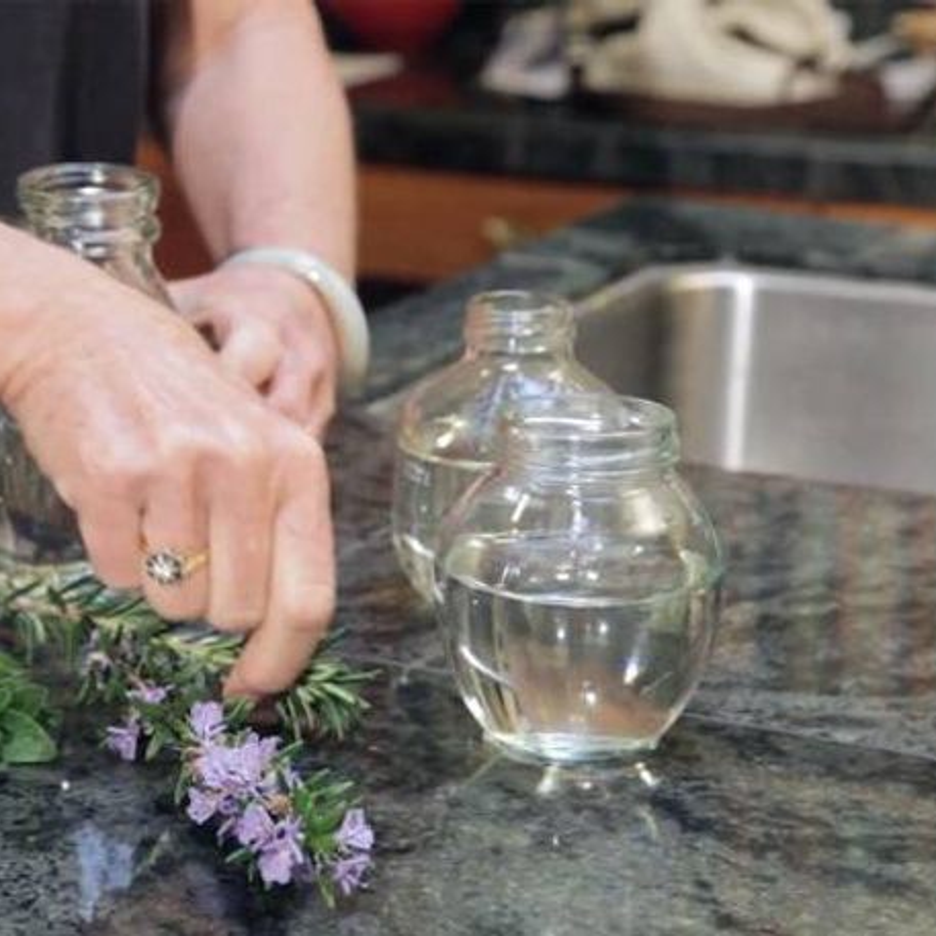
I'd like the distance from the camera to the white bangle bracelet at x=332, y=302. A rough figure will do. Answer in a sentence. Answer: The white bangle bracelet at x=332, y=302 has a depth from the camera of 1.4 metres.
